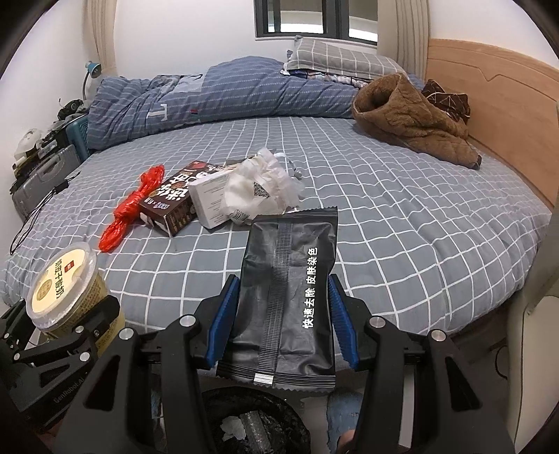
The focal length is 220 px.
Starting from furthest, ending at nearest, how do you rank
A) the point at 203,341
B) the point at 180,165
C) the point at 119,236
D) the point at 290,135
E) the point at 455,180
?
1. the point at 290,135
2. the point at 180,165
3. the point at 455,180
4. the point at 119,236
5. the point at 203,341

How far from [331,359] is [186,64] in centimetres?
144.3

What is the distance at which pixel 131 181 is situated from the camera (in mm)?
465

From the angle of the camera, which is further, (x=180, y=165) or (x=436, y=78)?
(x=436, y=78)

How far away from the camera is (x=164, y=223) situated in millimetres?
281

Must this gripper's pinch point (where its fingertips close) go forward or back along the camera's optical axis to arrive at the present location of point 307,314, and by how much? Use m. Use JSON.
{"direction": "back", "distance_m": 0.027}

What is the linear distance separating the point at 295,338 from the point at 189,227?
27.7 centimetres

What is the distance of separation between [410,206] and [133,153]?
940 millimetres

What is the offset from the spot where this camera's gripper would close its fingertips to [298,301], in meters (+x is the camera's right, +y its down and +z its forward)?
(0.006, 0.002, -0.022)

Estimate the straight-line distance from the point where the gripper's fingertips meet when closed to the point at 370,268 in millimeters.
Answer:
163

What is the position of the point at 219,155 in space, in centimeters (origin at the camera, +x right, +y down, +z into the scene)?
(-18.0, -20.0, 55.0)

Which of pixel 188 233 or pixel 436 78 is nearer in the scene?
pixel 188 233

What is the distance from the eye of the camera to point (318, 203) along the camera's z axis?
35.3 cm

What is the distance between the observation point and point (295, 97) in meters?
0.812

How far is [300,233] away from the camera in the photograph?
133 mm

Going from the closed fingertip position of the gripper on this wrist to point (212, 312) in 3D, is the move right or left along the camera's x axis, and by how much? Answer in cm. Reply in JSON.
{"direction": "left", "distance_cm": 3.1}

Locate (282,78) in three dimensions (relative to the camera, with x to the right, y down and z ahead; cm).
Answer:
(-1.0, -66.2, 79.0)

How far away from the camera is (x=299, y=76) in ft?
2.707

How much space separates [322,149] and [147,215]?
0.459 meters

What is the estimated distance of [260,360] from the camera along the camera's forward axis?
0.289 feet

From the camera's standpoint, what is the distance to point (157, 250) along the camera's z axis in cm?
27.6

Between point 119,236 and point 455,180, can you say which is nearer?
point 119,236

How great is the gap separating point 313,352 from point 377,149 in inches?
23.29

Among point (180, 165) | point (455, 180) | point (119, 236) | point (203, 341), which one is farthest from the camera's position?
point (180, 165)

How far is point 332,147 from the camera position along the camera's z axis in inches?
22.30

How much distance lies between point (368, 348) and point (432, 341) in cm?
2.5

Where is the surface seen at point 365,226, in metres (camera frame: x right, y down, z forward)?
(0.121, -0.002, 0.310)
